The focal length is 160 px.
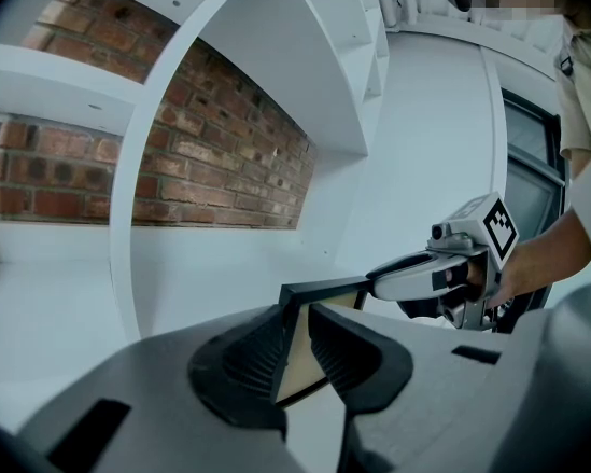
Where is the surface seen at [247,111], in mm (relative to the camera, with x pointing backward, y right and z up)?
(-438, -161, 407)

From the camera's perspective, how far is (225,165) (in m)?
0.464

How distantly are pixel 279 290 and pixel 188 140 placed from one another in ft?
1.487

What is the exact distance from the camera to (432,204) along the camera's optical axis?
0.519 metres

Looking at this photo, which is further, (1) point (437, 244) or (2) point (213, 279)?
(2) point (213, 279)

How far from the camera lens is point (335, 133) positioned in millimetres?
536

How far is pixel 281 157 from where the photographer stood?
0.667 meters

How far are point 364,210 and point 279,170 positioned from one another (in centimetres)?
41.1

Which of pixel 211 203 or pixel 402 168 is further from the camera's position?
pixel 402 168

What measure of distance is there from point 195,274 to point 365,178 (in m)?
0.704

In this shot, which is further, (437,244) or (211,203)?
(211,203)

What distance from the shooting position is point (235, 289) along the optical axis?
0.340 meters

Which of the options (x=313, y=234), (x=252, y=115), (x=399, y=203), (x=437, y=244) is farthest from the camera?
(x=313, y=234)

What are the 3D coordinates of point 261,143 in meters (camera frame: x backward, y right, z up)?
(-0.544, -0.129, 0.343)

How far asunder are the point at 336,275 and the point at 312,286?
0.520m

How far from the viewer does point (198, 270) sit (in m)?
0.347

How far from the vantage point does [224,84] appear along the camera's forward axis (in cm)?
33.4

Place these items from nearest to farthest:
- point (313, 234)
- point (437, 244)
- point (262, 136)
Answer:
point (437, 244)
point (262, 136)
point (313, 234)

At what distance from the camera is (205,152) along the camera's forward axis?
1.286ft

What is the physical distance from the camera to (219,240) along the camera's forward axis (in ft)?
1.469

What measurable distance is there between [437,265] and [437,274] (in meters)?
0.011

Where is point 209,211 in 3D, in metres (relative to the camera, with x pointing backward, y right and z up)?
(-0.479, -0.273, 0.076)

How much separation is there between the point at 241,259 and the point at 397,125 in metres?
0.838
